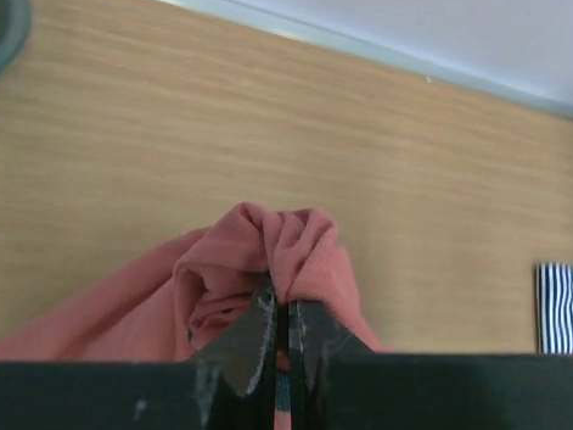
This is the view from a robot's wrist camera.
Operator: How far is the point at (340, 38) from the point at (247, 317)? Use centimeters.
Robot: 57 cm
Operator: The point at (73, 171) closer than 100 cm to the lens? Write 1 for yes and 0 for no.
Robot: 1
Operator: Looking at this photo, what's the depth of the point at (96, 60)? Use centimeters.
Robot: 49 cm
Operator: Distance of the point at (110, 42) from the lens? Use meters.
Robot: 0.50 m
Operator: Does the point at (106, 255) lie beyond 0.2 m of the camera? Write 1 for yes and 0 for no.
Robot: 1
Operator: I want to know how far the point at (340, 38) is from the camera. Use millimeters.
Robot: 611 mm
